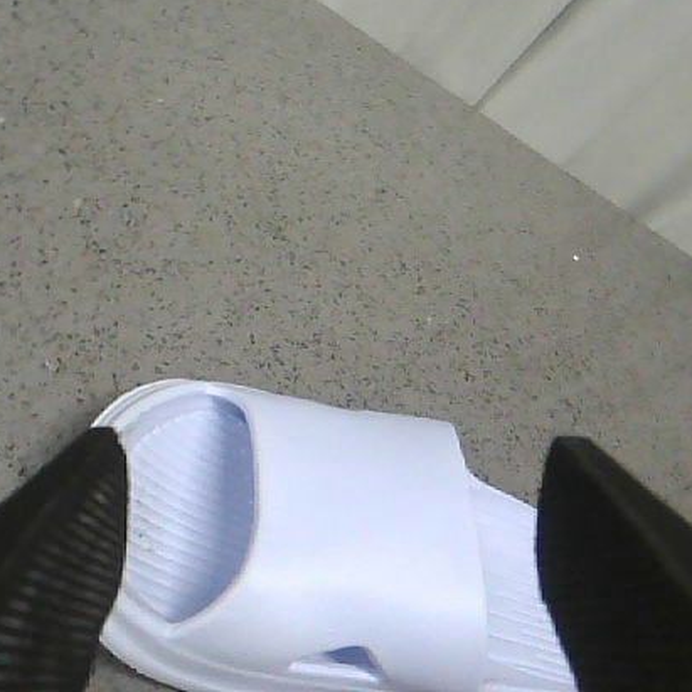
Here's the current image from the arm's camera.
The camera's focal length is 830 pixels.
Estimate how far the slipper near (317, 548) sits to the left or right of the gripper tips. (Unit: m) 0.006 left
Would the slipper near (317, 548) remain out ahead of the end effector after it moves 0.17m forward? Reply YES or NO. NO
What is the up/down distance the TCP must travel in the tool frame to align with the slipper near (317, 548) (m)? 0.092 down
